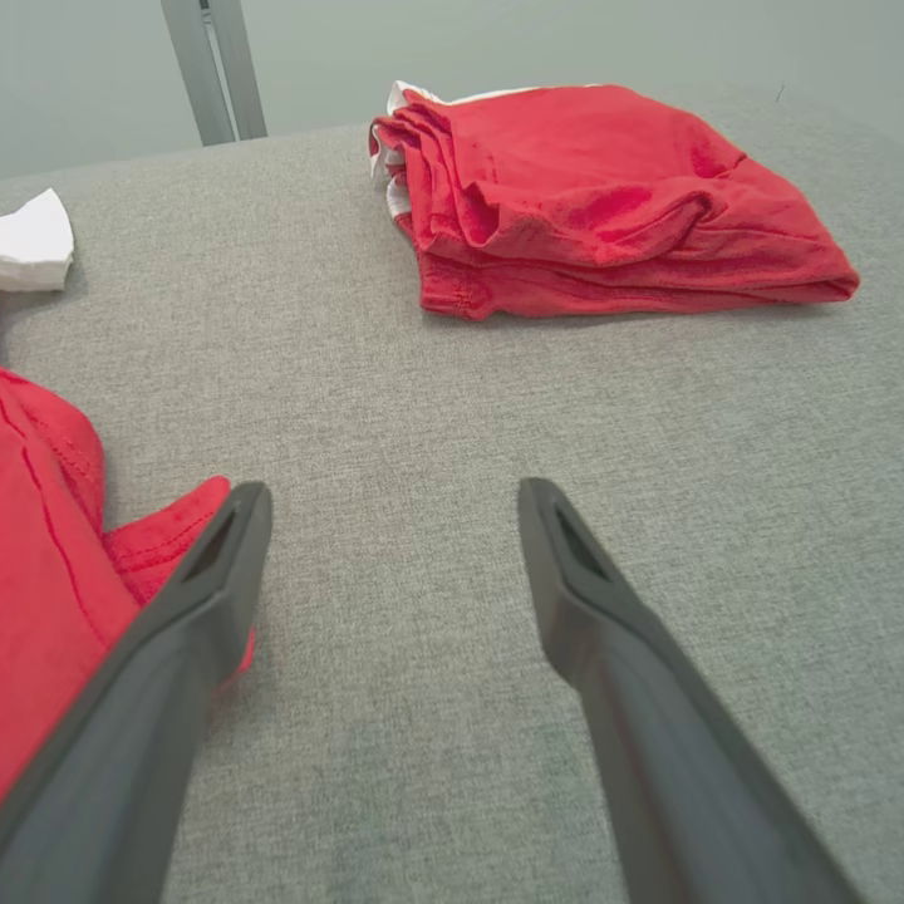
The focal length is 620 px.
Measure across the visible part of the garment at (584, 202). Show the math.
True span ≈ 17.0 cm
Endpoints: (387, 200), (808, 205)
Span in the image = √((808 - 387)² + (205 - 200)²) = 421 px
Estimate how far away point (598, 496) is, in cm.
19.2
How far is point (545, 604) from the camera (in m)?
0.087
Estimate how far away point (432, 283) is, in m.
0.231
